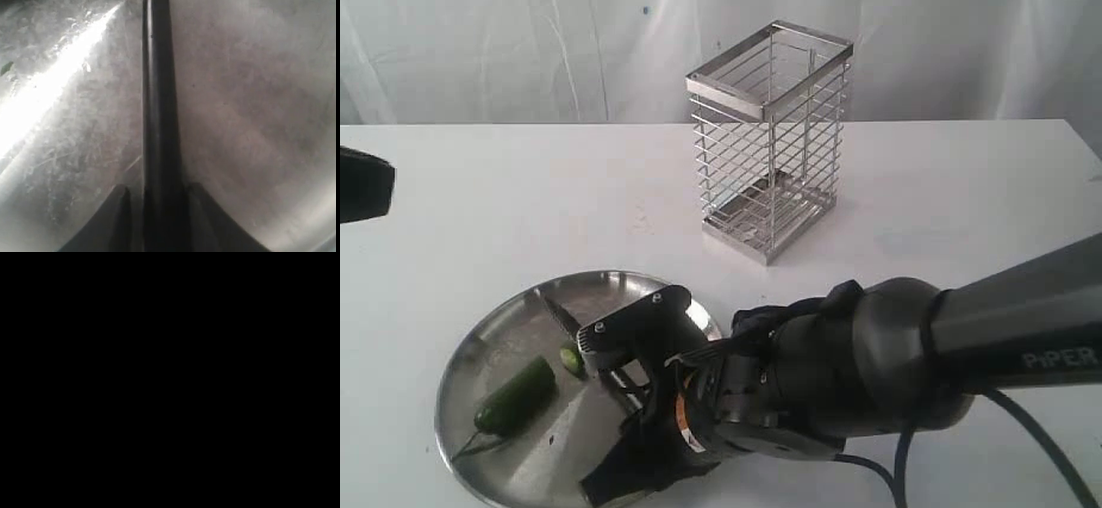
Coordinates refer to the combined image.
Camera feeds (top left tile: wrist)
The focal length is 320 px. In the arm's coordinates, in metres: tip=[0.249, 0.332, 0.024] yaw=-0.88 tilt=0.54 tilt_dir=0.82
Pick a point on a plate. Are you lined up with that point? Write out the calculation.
Plate: pixel (257, 128)
Going straight down, the gripper lands at: (158, 229)
Gap right in the image ≈ 0.039 m
Gap up in the image ≈ 0.039 m
Image right, in the arm's axes = (cos(yaw), sin(yaw)) = (cos(-0.88), sin(-0.88)) = (0.637, -0.771)
Image up, in the arm's axes = (-sin(yaw), cos(yaw)) = (0.771, 0.637)
Move = gap right · image right + gap up · image up = 0.039 · (0.637, -0.771) + 0.039 · (0.771, 0.637) = (0.055, -0.005) m
New position = tip + move = (0.249, 0.332) + (0.055, -0.005) = (0.304, 0.327) m
Length of the move = √(0.055² + (-0.005)²) = 0.055 m
Lined up (within 0.02 m)? 0.055 ≥ 0.02, so no
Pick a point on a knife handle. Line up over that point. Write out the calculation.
Knife handle: pixel (158, 128)
Going straight down, the gripper lands at: (158, 229)
Gap right in the image ≈ 0.000 m
Gap up in the image ≈ 0.039 m
Image right, in the arm's axes = (cos(yaw), sin(yaw)) = (cos(-0.88), sin(-0.88)) = (0.637, -0.771)
Image up, in the arm's axes = (-sin(yaw), cos(yaw)) = (0.771, 0.637)
Move = gap right · image right + gap up · image up = 0.000 · (0.637, -0.771) + 0.039 · (0.771, 0.637) = (0.030, 0.025) m
New position = tip + move = (0.249, 0.332) + (0.030, 0.025) = (0.279, 0.357) m
Length of the move = √(0.030² + 0.025²) = 0.039 m
Lined up already (within 0.02 m)? 0.039 ≥ 0.02, so no
